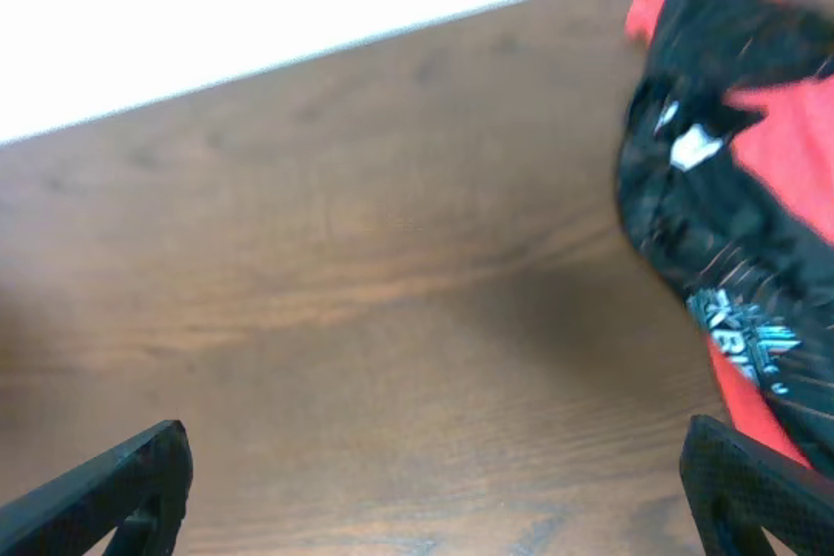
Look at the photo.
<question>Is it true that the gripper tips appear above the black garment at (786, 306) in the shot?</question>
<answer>No.</answer>
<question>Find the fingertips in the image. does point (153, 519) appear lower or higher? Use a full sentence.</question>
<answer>In the image, point (153, 519) appears lower than the fingertips.</answer>
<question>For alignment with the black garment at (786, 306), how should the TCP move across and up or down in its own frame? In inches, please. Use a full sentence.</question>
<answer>In the end effector's frame, pointing the fingers straight at the black garment at (786, 306) calls for a shift of 9.1 inches right and 3.2 inches down.</answer>
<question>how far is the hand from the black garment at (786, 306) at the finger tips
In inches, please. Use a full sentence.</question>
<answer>Distance from the claw tips to the black garment at (786, 306) is estimated at 12.9 inches.</answer>
